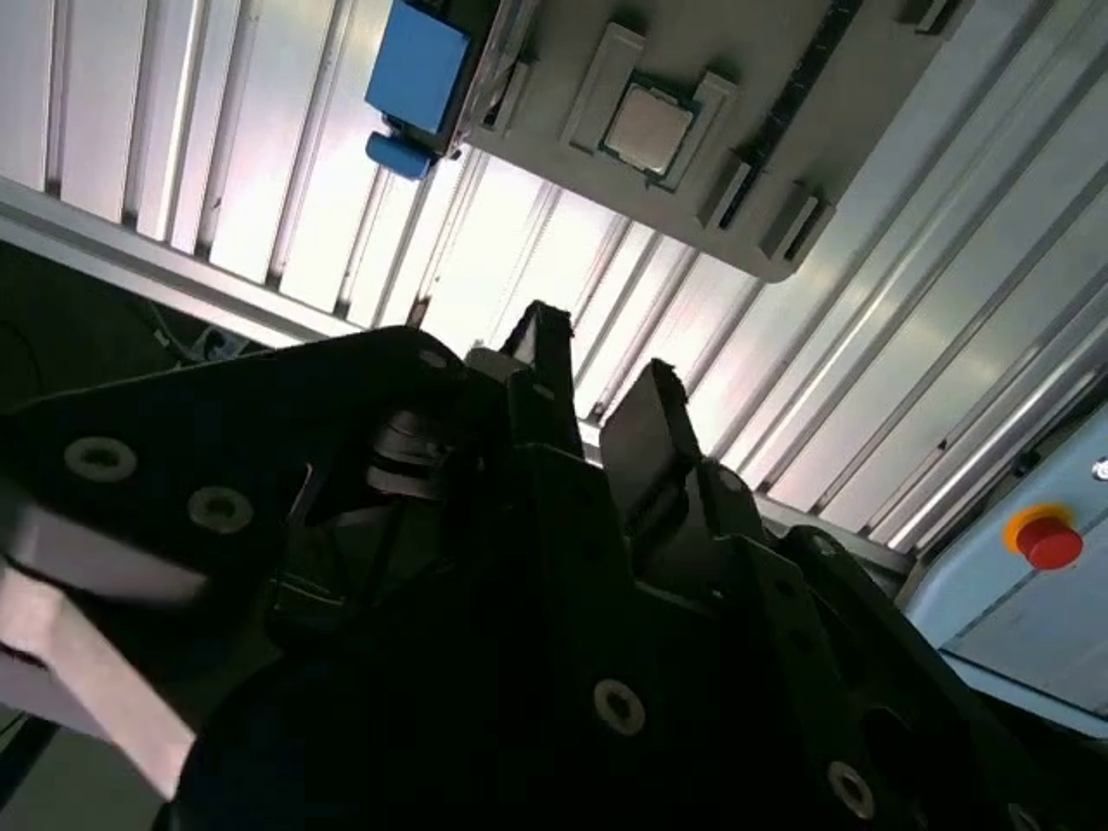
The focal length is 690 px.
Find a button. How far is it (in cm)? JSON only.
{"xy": [1048, 541], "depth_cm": 37.3}
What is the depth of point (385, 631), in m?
0.070
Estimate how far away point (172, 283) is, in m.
0.387
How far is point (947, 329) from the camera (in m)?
0.376
